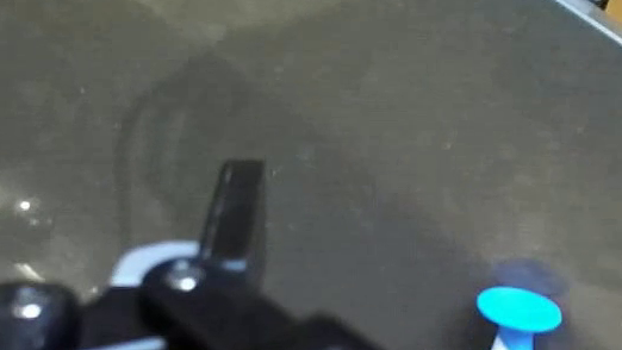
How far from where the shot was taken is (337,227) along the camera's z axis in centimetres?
35.8

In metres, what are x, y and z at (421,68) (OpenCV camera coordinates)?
(0.041, -0.040, 0.325)

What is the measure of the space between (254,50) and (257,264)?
0.721ft

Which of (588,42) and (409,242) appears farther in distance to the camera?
(409,242)

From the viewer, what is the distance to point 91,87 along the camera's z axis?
382 mm

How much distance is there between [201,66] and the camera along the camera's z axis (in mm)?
359

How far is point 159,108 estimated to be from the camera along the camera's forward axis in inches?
14.65

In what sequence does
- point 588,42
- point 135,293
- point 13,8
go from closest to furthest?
point 135,293
point 588,42
point 13,8

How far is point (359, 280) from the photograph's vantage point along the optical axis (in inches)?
14.22

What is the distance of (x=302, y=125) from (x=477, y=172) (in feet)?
0.24

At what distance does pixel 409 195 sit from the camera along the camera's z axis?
34.2cm

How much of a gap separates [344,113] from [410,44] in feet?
0.13

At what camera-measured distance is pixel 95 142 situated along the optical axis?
0.39 m

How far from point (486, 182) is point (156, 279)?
0.756 ft

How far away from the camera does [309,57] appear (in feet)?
1.12

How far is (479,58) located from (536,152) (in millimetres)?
41

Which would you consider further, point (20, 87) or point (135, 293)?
point (20, 87)

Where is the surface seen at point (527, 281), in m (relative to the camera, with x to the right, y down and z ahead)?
(0.083, 0.040, 0.335)

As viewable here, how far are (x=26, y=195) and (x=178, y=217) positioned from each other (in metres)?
0.08

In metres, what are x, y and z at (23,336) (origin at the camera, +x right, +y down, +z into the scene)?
(-0.033, 0.018, 0.104)

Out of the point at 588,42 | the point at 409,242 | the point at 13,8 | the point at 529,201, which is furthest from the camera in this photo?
the point at 13,8

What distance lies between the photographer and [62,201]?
0.41 meters

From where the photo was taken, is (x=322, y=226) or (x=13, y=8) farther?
(x=13, y=8)
